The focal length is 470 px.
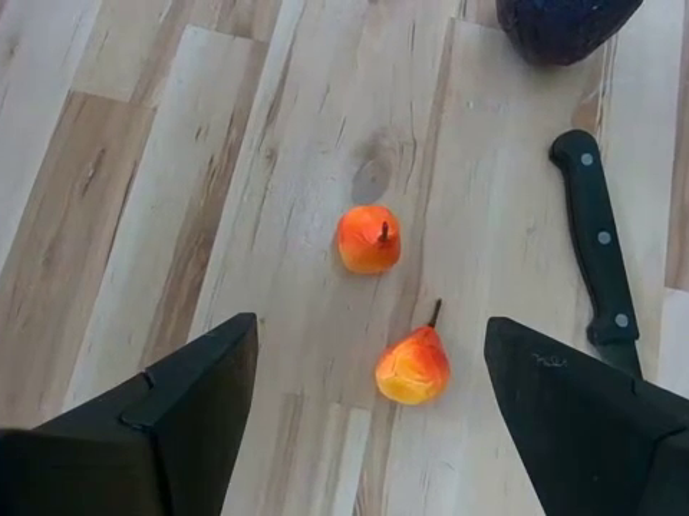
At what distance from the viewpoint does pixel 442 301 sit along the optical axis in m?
0.222

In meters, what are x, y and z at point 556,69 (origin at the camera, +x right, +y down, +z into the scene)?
(0.114, -0.102, 0.254)

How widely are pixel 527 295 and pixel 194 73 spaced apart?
19.8cm

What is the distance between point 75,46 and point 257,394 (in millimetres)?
193

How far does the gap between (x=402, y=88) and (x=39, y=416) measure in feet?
0.751

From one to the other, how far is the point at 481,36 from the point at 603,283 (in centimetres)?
14.4

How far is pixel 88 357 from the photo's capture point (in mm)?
199

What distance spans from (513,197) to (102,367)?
0.210m

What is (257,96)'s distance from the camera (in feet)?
0.760

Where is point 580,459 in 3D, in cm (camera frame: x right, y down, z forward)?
(3.7, 3.2, 7.3)

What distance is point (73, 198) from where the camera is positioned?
0.212 m

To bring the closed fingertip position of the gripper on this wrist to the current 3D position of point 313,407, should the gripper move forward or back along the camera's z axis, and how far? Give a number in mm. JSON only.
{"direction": "forward", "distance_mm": 96}

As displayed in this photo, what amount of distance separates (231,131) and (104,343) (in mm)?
115

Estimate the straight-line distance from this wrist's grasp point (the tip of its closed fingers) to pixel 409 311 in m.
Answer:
0.112

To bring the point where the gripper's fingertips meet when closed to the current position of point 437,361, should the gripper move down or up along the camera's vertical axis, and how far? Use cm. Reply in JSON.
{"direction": "down", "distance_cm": 2.3}

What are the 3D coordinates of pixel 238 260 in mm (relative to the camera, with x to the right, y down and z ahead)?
(-49, 1, 215)

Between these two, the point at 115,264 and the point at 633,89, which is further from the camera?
the point at 633,89

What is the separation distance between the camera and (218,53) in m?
0.234

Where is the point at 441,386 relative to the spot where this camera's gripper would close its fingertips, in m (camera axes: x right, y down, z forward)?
(0.033, 0.033, 0.082)

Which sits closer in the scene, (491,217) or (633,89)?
(491,217)

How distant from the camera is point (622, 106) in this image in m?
0.254

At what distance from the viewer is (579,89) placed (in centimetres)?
25.3

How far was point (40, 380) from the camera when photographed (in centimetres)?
19.5

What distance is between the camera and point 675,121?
0.256 m

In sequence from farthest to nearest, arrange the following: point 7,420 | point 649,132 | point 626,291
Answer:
point 649,132, point 626,291, point 7,420

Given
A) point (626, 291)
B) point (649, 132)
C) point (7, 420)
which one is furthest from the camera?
point (649, 132)
